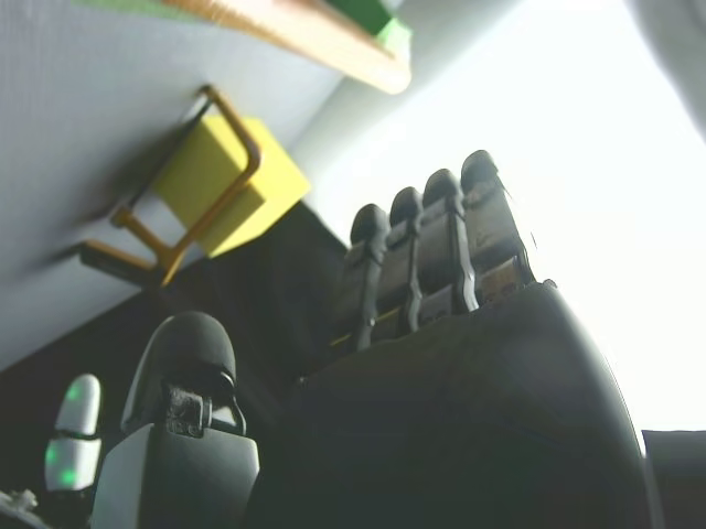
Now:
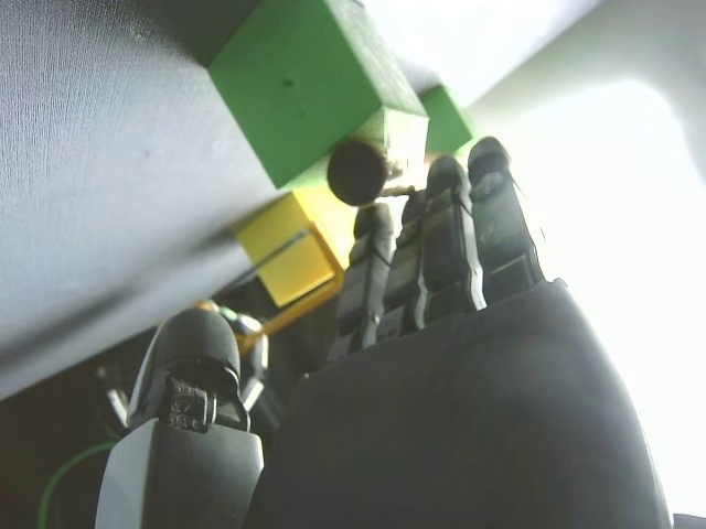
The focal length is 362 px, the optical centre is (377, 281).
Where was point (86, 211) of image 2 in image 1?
out of view
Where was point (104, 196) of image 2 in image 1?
out of view
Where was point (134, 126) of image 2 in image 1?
out of view
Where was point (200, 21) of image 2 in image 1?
out of view
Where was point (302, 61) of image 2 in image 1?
out of view
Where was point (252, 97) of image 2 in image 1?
out of view
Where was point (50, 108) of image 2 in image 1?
out of view
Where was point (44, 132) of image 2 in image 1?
out of view
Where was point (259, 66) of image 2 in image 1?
out of view
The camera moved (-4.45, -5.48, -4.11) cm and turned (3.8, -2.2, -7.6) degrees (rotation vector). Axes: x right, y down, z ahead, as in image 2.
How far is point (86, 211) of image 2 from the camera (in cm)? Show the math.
Same point in image 1: out of view, so can't triangulate
Estimated depth ≈ 21.2 cm
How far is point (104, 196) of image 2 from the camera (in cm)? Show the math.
Same point in image 1: out of view, so can't triangulate
Estimated depth ≈ 20.9 cm
